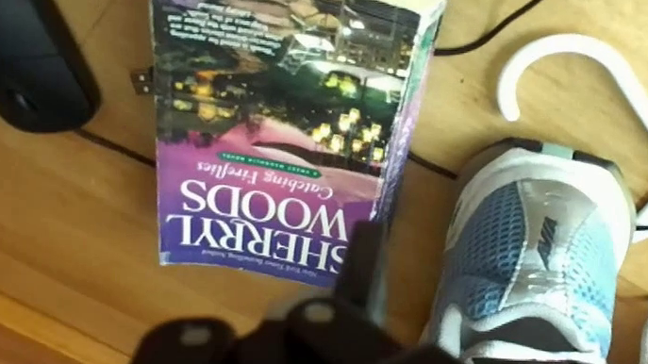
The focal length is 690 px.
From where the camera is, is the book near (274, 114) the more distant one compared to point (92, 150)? nope
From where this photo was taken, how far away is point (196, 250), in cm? 35.2cm
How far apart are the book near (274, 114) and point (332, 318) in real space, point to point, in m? 0.187m
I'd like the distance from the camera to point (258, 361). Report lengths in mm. 115mm
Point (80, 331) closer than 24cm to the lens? nope
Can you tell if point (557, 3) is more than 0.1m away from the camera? yep
